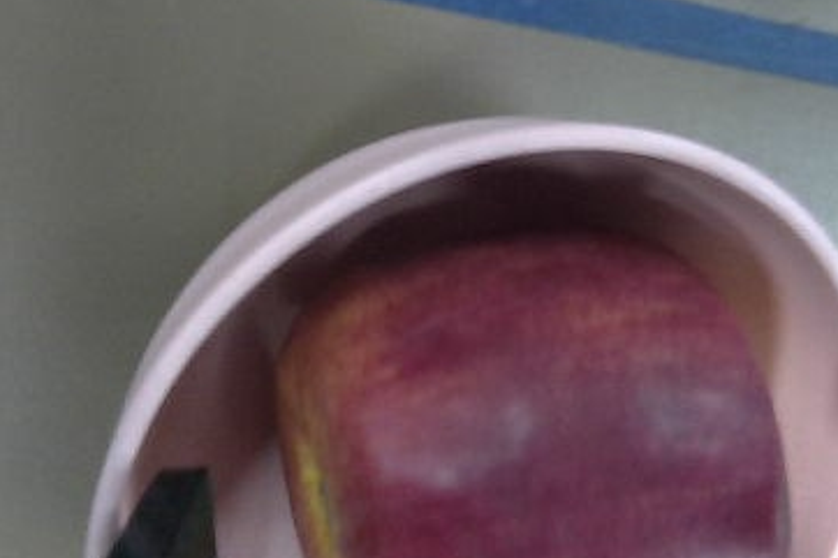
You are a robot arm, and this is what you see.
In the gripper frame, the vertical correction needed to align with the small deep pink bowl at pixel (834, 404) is 0.4 inches up.
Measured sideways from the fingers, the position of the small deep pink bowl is 1.9 inches right.
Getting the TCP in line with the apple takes 0.0 inches left and 0.5 inches up.
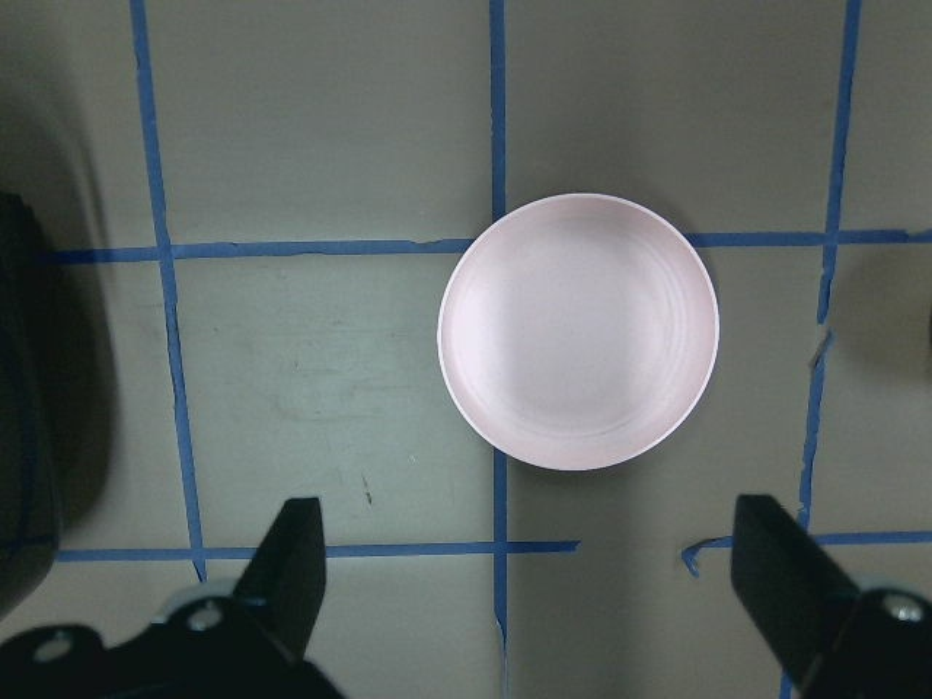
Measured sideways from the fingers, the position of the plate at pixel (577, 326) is 2.1 inches right.
